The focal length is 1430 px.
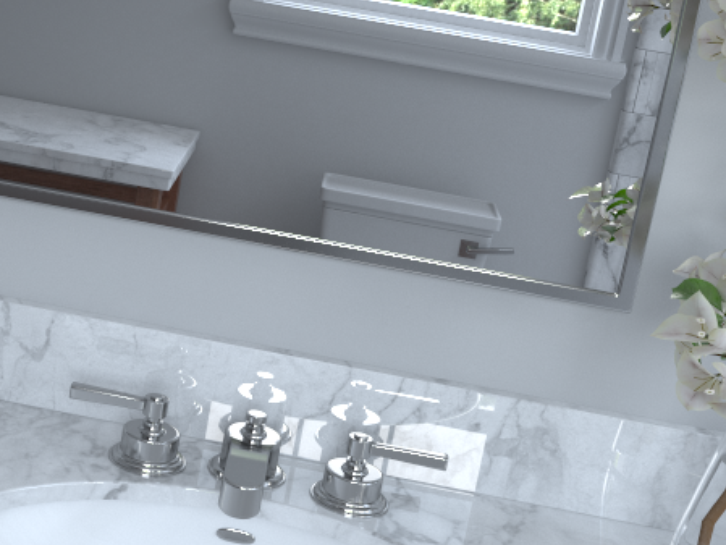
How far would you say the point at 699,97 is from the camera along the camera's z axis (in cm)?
144

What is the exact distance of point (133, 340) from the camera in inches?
58.7

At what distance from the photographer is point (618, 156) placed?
1432 millimetres

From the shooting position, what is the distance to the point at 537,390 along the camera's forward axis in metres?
1.52

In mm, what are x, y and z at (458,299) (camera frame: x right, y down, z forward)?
(97, 27, 1500)

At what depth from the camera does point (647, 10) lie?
1.39 meters

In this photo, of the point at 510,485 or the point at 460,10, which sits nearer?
the point at 460,10

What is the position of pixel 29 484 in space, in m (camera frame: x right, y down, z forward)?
(-0.31, 0.20, 1.34)

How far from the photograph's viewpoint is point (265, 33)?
1.40 meters

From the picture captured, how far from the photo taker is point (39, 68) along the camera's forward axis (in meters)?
1.41

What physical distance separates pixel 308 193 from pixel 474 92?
192mm

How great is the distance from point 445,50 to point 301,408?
40cm

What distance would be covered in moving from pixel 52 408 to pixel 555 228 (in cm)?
55

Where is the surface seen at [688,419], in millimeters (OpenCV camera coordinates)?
(330, 148, 1532)

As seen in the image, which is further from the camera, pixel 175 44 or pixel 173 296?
pixel 173 296

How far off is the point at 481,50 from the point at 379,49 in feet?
0.32

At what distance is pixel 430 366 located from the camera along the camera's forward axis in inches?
59.8

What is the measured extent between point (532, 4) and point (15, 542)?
0.71 metres

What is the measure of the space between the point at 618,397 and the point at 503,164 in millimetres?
279

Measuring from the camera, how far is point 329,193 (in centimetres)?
144
